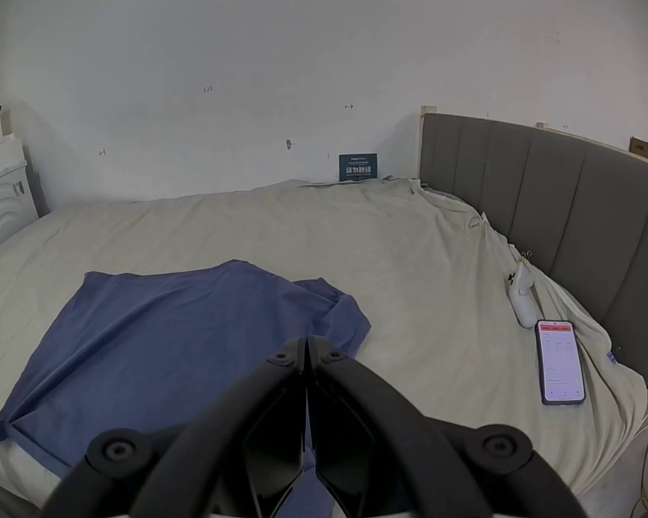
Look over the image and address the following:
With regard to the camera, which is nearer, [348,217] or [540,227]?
[540,227]

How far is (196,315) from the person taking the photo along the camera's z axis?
17.26 inches

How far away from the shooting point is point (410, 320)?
1.393ft

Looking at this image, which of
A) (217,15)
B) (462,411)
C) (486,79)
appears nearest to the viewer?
(462,411)

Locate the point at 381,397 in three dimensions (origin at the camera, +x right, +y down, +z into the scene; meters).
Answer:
(0.016, 0.039, 0.069)

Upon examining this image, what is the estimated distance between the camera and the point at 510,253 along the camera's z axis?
511 millimetres

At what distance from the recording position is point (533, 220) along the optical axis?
18.45 inches

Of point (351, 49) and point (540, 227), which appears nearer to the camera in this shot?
point (540, 227)

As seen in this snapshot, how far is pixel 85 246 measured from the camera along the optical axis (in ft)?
2.091

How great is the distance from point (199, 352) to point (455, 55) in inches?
57.01

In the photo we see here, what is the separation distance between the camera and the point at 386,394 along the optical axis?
7.0cm

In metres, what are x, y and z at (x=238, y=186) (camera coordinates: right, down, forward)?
(-0.390, -0.328, 1.149)

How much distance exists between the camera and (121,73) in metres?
0.787

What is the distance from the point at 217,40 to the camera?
79.8 cm

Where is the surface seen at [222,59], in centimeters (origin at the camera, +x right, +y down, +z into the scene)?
(-42.2, -82.2, 84.8)

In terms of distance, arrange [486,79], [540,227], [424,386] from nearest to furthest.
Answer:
1. [424,386]
2. [540,227]
3. [486,79]

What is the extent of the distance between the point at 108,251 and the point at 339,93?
41.34 inches

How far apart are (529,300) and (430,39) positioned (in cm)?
115.0

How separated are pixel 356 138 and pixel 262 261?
2.585 feet

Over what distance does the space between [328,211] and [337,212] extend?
2.8 centimetres

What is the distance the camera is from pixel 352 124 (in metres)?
1.055

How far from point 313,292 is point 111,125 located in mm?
1290

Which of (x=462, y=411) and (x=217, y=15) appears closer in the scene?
(x=462, y=411)
